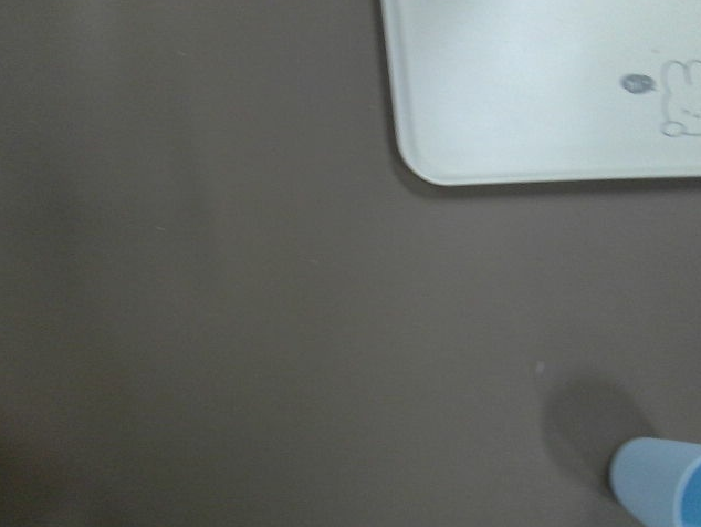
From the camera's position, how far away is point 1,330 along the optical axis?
1.007ft

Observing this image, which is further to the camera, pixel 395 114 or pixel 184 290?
pixel 395 114

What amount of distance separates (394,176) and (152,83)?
16.9 centimetres

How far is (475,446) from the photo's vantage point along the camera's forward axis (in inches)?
13.62

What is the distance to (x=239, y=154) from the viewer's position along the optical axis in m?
0.337

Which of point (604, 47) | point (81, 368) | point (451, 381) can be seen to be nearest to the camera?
point (81, 368)

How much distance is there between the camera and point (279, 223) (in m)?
0.338

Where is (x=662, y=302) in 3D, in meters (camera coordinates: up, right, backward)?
(-0.029, 0.230, -0.377)

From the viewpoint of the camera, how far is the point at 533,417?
13.91 inches

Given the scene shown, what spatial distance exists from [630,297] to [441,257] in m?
0.146

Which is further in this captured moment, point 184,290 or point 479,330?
point 479,330

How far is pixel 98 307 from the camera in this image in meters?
0.316

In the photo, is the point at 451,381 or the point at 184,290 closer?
the point at 184,290

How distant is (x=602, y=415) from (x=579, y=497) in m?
0.058

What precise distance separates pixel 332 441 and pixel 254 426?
0.166ft

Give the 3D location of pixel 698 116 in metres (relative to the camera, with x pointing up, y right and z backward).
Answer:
(0.114, 0.270, -0.398)

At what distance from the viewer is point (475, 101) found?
1.215 ft

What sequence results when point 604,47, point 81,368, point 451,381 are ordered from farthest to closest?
point 604,47, point 451,381, point 81,368

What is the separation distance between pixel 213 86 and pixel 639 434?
379 millimetres

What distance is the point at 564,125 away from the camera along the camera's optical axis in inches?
14.97

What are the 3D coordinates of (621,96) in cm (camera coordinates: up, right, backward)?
(12.7, 20.6, -39.0)

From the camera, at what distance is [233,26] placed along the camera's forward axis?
34.5 cm

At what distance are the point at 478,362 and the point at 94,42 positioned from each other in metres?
0.328
